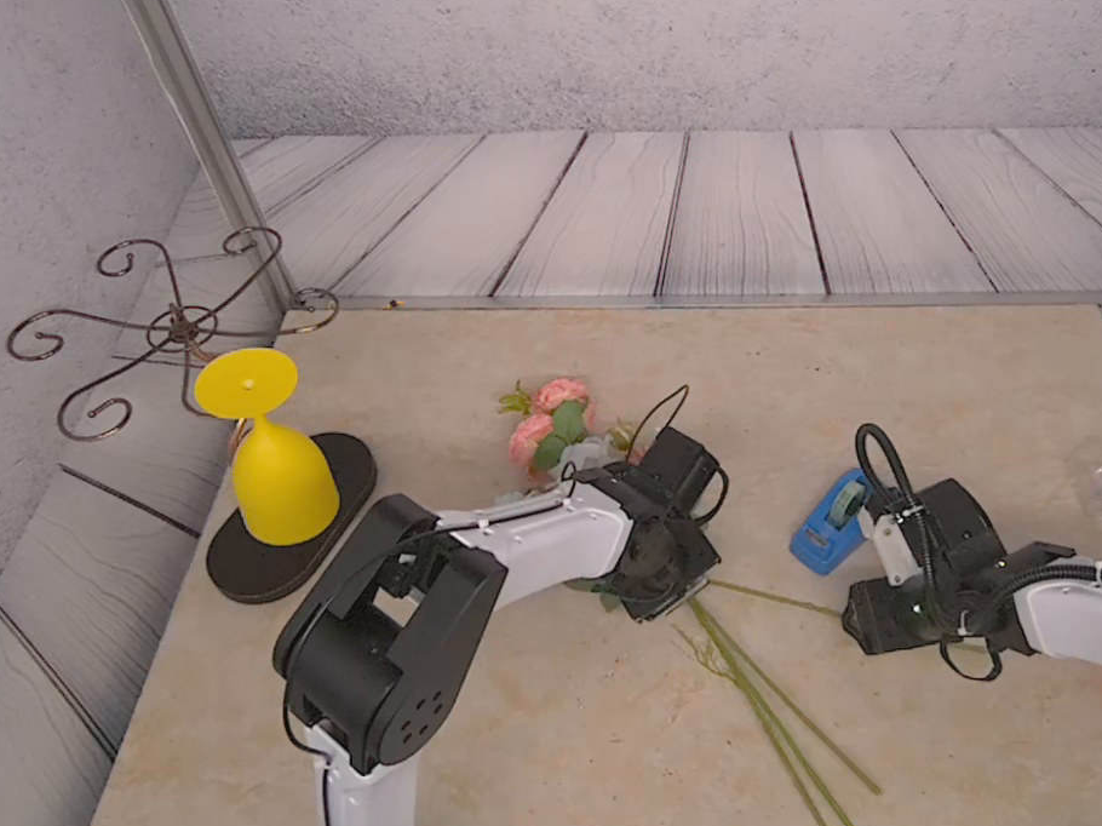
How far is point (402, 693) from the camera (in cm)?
49.5
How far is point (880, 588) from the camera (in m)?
0.837
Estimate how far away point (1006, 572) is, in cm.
68.3
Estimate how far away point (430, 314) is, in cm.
123.8
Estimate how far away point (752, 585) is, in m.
0.973
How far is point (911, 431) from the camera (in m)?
1.109
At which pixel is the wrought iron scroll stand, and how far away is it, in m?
(183, 327), 0.774 m
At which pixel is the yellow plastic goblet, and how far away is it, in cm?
(281, 485), 77.0 cm
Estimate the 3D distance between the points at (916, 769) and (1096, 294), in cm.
73.5
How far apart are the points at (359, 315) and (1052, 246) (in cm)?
93.5
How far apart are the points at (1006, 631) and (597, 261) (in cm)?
73.8
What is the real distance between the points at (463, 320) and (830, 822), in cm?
75.9
